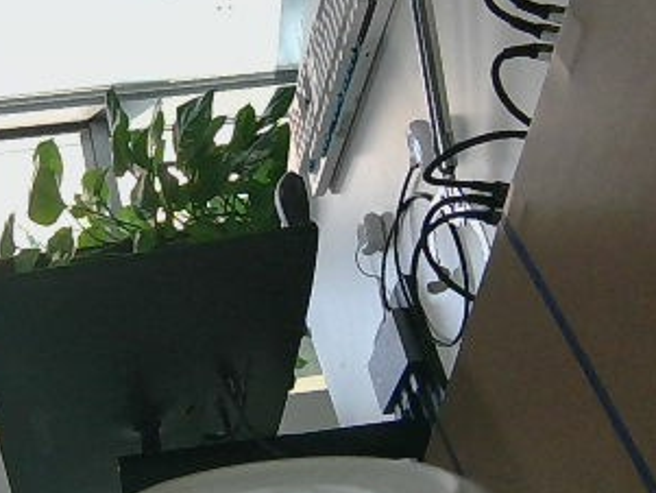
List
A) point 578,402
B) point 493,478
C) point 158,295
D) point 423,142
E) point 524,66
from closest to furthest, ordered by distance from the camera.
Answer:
point 578,402 → point 524,66 → point 493,478 → point 158,295 → point 423,142

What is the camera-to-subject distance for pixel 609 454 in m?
0.602

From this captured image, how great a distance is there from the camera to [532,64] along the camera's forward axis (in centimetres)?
69.1

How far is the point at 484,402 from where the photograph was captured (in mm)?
766

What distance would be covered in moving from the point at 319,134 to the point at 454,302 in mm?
362

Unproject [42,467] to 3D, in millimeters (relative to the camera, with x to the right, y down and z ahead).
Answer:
(-312, 242, 1095)

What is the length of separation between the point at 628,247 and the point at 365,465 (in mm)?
426

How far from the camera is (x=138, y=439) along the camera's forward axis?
1088 mm

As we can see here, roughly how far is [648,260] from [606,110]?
0.267ft

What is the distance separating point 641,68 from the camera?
513 mm

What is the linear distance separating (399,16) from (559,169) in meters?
0.464

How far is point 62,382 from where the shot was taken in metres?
0.961

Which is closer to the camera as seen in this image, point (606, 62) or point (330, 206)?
point (606, 62)

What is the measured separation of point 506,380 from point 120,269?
334 millimetres

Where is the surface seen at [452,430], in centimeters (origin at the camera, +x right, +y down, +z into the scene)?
(9.8, 14.8, 83.9)

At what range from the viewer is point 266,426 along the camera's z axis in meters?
1.154

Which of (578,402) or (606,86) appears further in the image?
(578,402)

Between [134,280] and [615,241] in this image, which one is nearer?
[615,241]

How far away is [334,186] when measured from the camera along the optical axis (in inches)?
52.98

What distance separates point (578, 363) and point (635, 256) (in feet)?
0.322

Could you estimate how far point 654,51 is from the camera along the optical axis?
1.645ft

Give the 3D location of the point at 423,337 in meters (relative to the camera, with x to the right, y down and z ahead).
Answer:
(0.098, 0.093, 1.070)

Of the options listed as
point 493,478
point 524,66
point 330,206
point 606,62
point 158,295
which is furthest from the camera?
point 330,206
